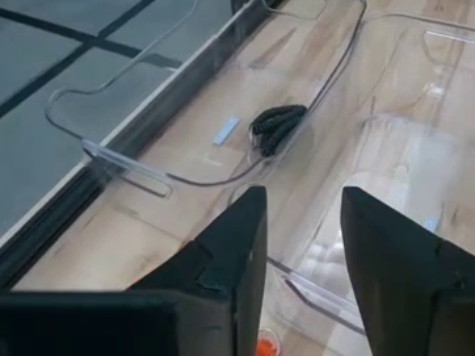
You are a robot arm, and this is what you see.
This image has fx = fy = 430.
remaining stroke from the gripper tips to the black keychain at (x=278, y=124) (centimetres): 28.8
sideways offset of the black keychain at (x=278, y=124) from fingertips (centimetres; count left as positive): +0.1
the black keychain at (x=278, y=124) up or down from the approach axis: down
